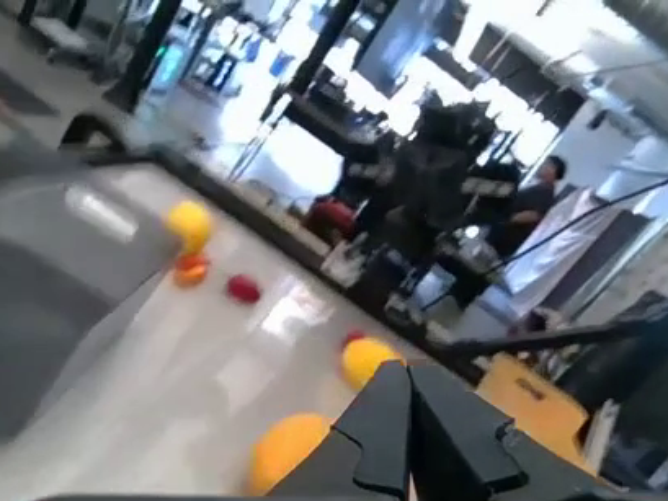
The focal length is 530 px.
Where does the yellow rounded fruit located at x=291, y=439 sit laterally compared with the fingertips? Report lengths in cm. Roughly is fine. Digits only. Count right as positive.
-5

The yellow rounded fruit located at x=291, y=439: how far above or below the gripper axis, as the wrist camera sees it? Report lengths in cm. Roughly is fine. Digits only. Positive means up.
-14

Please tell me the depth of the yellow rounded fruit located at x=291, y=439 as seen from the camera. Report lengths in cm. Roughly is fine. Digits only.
33

